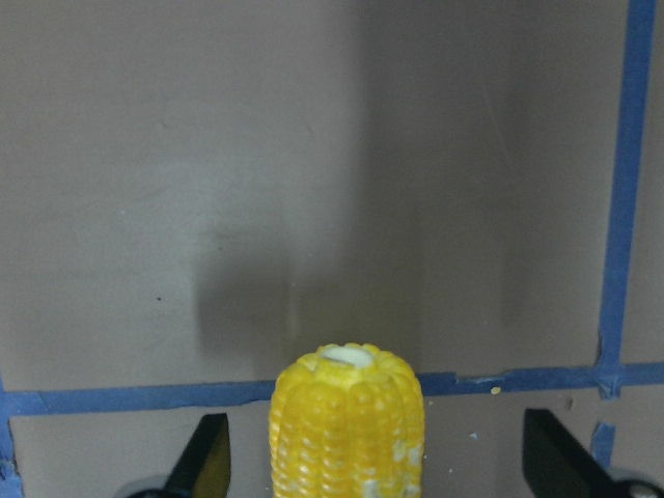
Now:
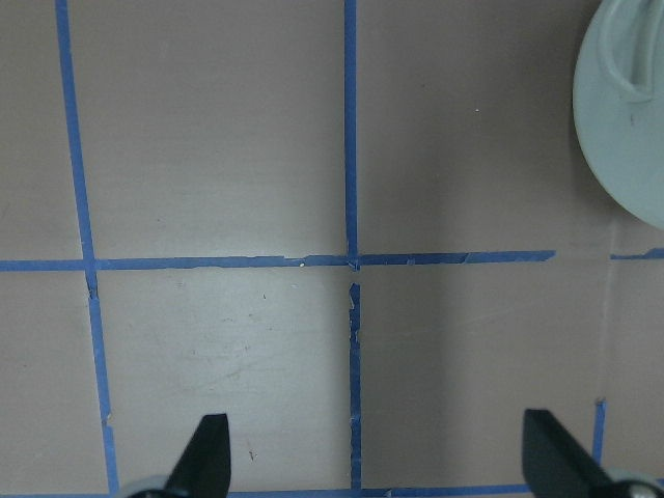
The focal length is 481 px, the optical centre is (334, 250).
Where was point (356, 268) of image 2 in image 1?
[609, 391]
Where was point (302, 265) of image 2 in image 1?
[493, 389]
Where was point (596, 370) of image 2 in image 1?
out of view
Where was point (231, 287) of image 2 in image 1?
hidden
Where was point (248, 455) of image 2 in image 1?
out of view
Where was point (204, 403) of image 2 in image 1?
out of view
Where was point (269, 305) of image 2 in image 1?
hidden
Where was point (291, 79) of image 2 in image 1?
out of view
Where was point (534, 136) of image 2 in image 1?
out of view
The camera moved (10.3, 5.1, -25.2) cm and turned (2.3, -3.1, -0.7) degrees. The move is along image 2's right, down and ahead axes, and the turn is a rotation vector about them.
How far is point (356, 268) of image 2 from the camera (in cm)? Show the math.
Match in image 1: (609, 391)
Lens distortion: small
Without the rotation = (609, 391) rotated by (-2.3, 3.1, 0.7) degrees = (647, 421)
Parallax in x = 647 - 356 = 291 px
Pixels from centre = 647 - 334 = 313 px
Depth = (focal length * move right - pixels from centre * move ahead) / parallax = (481 * 10.3 - 313 * (-25.2)) / 291 = (4954.3 - (-7887.6)) / 291 = 12841.9 / 291 = 44.1 cm
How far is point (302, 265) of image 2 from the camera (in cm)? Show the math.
Match in image 1: (493, 389)
Lens distortion: small
Without the rotation = (493, 389) rotated by (-2.3, 3.1, 0.7) degrees = (523, 415)
Parallax in x = 523 - 302 = 221 px
Pixels from centre = 523 - 334 = 189 px
Depth = (focal length * move right - pixels from centre * move ahead) / parallax = (481 * 10.3 - 189 * (-25.2)) / 221 = (4954.3 - (-4762.8)) / 221 = 9717.1 / 221 = 44.0 cm
